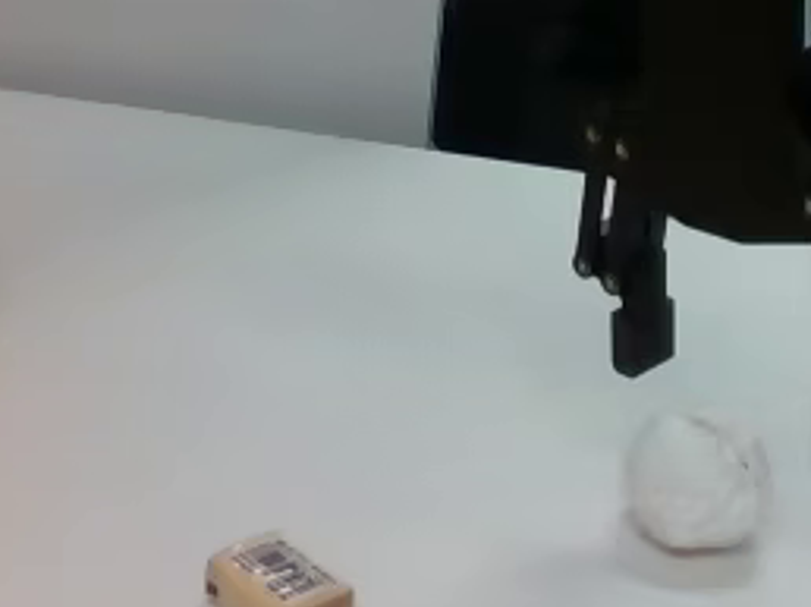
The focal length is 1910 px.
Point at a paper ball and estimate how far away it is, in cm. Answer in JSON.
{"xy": [696, 485], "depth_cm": 52.0}
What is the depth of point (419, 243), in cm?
70.0
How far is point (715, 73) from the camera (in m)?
0.41
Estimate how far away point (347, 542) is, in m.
0.51
